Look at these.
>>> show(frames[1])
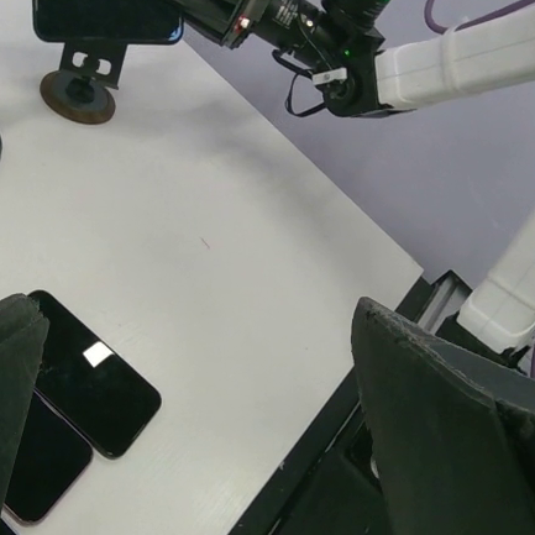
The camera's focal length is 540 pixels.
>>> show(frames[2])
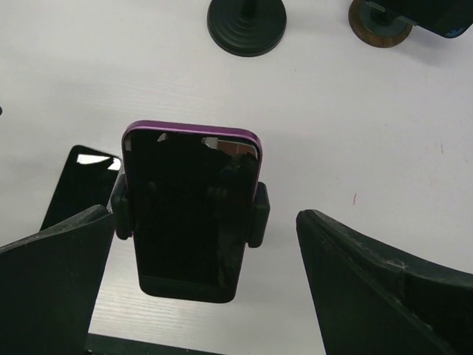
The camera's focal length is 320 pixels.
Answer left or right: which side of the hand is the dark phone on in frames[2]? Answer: right
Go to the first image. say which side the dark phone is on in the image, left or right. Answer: left
